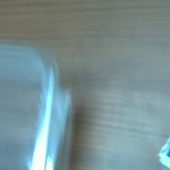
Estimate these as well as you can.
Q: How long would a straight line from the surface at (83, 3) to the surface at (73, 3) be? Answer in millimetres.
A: 10 millimetres.
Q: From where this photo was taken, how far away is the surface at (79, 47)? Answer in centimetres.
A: 35.1 centimetres.
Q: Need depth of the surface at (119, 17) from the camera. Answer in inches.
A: 13.8 inches.
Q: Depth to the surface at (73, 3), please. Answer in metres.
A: 0.362 metres.
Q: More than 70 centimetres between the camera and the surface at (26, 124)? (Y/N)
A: N.
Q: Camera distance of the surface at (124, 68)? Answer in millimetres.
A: 338 millimetres.
